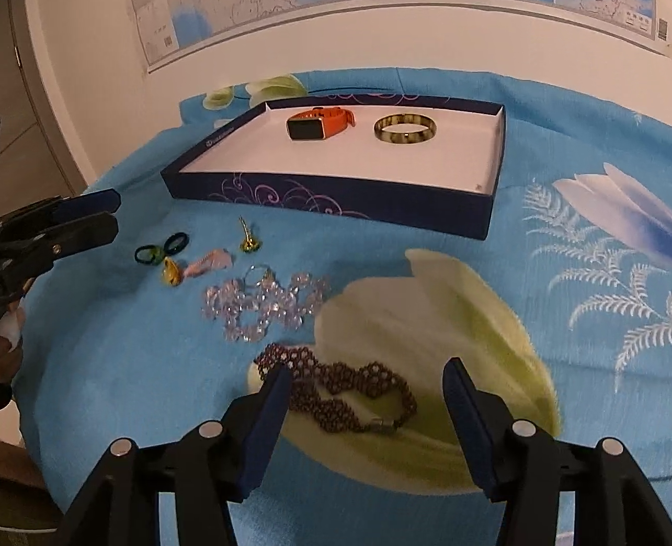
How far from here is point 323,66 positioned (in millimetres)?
408

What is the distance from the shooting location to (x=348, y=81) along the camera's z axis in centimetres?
39.0

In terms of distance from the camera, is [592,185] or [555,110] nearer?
[592,185]

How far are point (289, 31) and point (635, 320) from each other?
52.8 centimetres

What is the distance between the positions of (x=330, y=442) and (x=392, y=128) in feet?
0.962

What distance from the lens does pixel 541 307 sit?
135 mm

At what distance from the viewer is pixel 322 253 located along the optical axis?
0.192 m

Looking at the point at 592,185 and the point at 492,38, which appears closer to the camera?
the point at 592,185

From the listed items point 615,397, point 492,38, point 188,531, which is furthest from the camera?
point 492,38

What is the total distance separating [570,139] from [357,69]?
0.292 m

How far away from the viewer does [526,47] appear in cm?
26.1

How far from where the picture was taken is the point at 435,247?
17.8 cm

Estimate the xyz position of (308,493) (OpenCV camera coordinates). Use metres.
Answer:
(-0.012, 0.083, 0.101)

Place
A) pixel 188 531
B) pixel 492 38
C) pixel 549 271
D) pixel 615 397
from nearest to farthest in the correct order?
1. pixel 188 531
2. pixel 615 397
3. pixel 549 271
4. pixel 492 38

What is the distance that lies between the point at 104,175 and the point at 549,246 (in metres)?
0.635

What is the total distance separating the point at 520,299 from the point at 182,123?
2.286 feet

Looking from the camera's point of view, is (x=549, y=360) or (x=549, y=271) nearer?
(x=549, y=360)

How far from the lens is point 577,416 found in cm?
9.3

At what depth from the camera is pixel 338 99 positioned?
33.7 centimetres

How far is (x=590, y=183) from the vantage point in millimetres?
195

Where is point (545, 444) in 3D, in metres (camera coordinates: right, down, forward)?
(0.051, 0.043, 0.059)

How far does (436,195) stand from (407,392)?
106 millimetres

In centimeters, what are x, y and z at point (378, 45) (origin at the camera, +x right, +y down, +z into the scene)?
(5.0, -30.7, 35.1)
